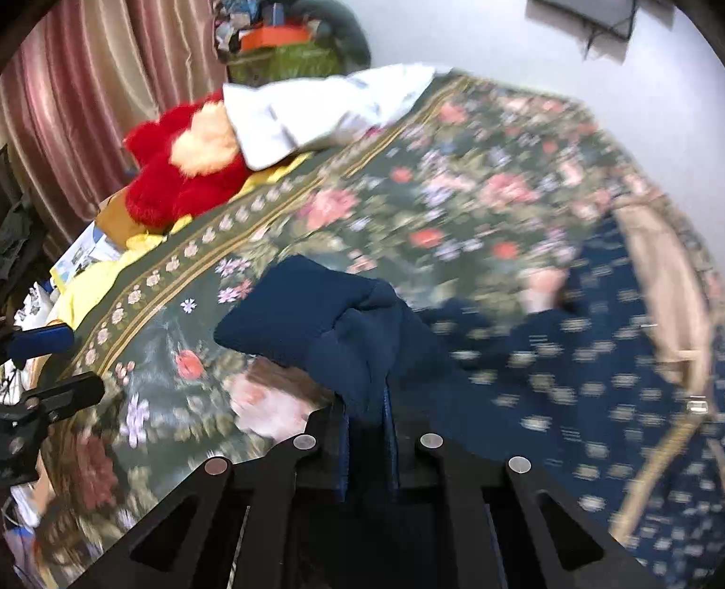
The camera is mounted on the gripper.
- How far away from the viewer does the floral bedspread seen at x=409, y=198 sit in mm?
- The floral bedspread seen at x=409, y=198 sits about 253 mm away.
